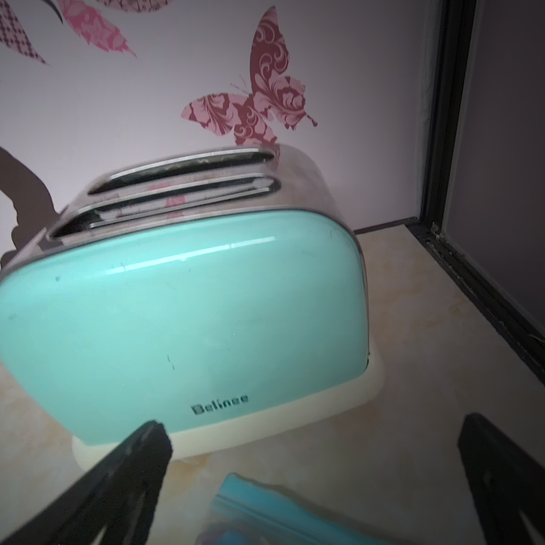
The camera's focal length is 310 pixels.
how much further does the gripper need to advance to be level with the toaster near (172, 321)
9.6 cm
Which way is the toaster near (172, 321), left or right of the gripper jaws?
left
